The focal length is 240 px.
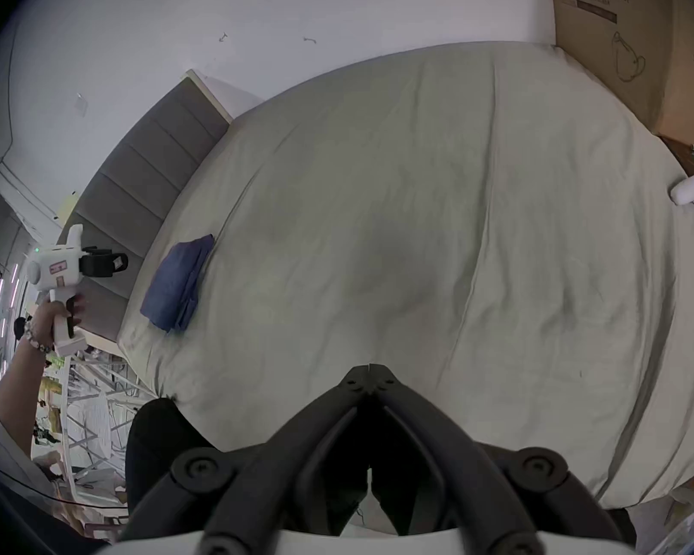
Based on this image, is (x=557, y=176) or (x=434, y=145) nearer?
(x=557, y=176)

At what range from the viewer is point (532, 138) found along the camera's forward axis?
265 millimetres

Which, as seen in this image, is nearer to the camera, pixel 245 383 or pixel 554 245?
pixel 554 245

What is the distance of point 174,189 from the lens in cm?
82.0

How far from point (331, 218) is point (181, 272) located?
1.121 ft

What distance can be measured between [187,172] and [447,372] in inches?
45.84

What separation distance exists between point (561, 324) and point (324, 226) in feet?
1.070

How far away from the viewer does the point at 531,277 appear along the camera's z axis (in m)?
0.204

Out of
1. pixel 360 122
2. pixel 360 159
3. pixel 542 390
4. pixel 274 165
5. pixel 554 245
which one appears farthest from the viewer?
pixel 274 165

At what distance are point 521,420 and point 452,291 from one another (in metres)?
0.149

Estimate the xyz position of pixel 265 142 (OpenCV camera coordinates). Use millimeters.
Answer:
(-242, -386, 613)

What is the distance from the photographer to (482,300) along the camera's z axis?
0.723 feet

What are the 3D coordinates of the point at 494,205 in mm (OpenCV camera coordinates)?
(180, -88, 254)

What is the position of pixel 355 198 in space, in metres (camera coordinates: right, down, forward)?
(0.012, -0.119, 0.355)

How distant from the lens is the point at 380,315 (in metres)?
0.261

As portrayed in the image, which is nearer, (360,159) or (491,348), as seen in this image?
(491,348)

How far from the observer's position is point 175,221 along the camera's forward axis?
691mm

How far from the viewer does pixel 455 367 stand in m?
0.206

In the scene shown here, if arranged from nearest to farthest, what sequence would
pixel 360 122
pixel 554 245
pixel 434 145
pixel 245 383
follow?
pixel 554 245 < pixel 245 383 < pixel 434 145 < pixel 360 122

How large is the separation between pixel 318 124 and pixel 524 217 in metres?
0.512

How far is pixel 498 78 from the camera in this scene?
35.7cm

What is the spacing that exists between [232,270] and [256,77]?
3.336 feet

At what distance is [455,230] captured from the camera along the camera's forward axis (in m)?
0.264
